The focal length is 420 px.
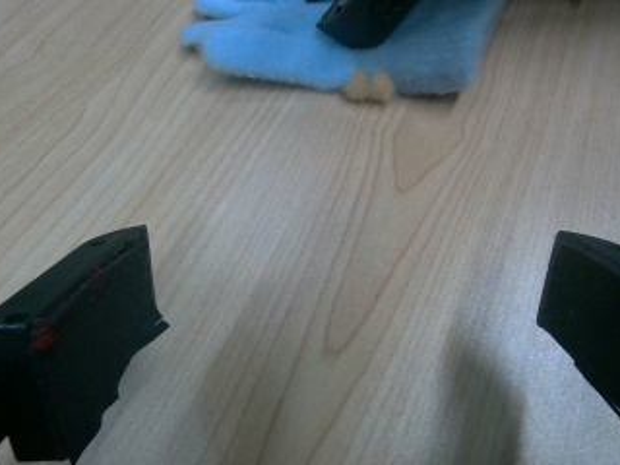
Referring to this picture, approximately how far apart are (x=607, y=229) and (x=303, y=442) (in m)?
0.109

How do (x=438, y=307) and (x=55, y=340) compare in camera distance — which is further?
(x=438, y=307)

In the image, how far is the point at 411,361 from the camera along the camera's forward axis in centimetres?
11.1

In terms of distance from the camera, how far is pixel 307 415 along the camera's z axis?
0.105 metres

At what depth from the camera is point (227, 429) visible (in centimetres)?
10.5

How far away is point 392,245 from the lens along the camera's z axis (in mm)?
129

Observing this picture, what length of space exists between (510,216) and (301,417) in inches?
3.43

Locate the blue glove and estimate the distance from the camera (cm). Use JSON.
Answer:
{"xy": [285, 45], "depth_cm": 16.8}

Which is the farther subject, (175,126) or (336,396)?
(175,126)

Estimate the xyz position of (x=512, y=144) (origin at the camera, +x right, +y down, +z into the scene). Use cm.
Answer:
(7.1, -3.1, 14.7)

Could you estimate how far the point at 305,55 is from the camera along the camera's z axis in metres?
0.165

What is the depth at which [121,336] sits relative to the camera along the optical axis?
79 millimetres

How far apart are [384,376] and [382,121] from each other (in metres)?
0.092

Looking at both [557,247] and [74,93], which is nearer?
[557,247]

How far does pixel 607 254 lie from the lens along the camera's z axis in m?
0.074

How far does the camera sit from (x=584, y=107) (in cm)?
15.4

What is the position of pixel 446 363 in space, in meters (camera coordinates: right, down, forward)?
(0.036, 0.034, 0.110)

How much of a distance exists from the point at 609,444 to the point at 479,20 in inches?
5.70
